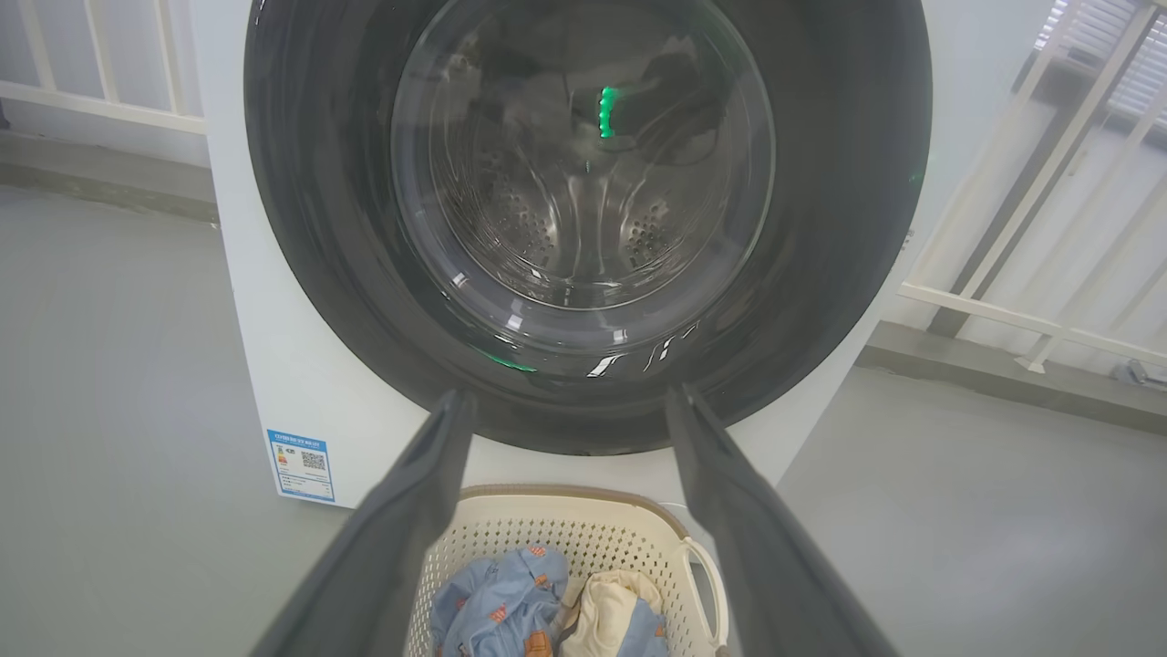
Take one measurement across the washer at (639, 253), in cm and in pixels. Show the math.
Actual size ≈ 60.0 cm
Edge pixels: (227, 253), (915, 253)
Apparent size = 915 − 227 = 688 px
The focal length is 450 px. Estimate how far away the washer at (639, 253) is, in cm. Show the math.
Depth = focal length × actual size / apparent size = 450 × 60.0 / 688 = 39.2 cm
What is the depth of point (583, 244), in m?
0.414
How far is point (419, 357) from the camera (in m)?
0.405
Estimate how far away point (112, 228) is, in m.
1.058
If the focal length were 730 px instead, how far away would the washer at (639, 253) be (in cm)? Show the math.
Depth = focal length × actual size / apparent size = 730 × 60.0 / 688 = 63.7 cm
